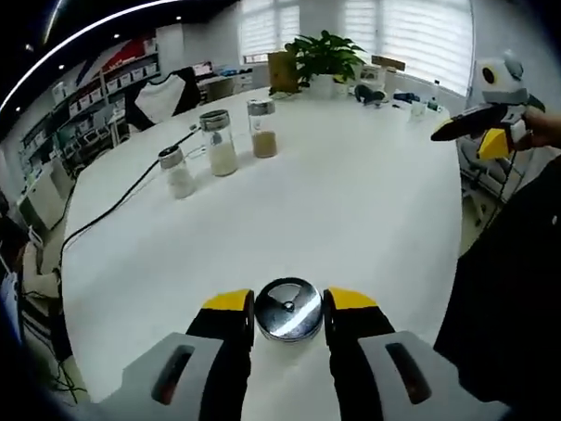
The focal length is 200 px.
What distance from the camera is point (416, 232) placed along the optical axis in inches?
9.47

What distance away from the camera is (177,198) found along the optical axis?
0.33 metres

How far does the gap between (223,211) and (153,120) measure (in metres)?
0.96

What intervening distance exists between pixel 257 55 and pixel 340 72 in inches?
126.08

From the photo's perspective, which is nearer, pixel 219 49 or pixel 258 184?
pixel 258 184

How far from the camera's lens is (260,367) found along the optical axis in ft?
0.47

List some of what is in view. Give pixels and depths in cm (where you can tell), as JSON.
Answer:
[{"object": "white table", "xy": [359, 207], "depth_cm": 28.7}, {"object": "seasoning bottle", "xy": [287, 311], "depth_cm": 10.2}, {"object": "black cable", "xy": [117, 205]}, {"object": "potted plant", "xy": [324, 57], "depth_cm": 66.1}]

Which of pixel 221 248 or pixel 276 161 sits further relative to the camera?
pixel 276 161

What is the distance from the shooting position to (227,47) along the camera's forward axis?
3.13 metres

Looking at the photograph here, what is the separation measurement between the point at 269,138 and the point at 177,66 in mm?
4887

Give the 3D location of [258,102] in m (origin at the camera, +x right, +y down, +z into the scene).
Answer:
(-0.046, -0.209, 0.336)

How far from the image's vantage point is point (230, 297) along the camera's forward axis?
0.10 metres

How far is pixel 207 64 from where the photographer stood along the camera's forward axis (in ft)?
7.79

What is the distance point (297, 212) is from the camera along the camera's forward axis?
0.946 feet

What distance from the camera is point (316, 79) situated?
2.502 feet

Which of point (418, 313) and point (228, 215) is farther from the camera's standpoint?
point (228, 215)

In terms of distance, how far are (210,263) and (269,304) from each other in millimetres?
152

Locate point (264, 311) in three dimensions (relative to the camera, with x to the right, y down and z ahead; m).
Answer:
(-0.010, 0.058, 0.102)
